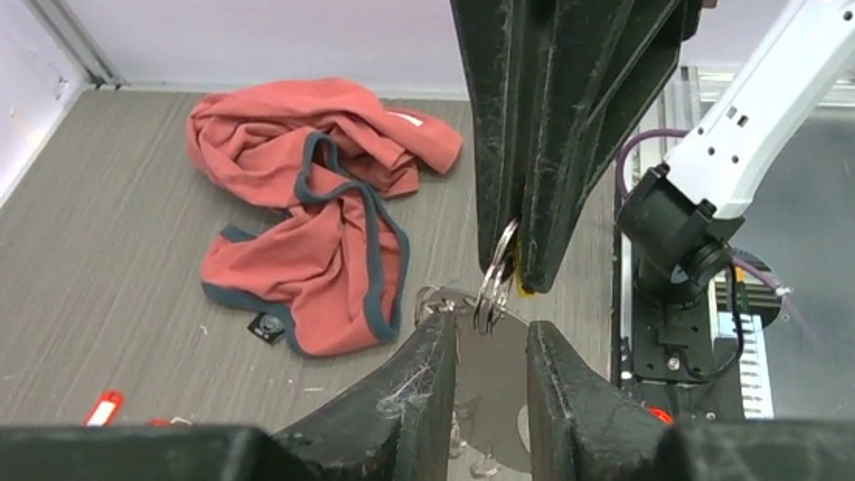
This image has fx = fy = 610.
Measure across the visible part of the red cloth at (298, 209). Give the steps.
Physical span ≈ 26.6 cm
Opposite edges: (263, 311), (343, 80)
Span in pixels = √((343 - 263)² + (311 - 80)²) = 244 px
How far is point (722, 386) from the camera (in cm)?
52.3
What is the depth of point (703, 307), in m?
0.557
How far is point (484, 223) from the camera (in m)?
0.141
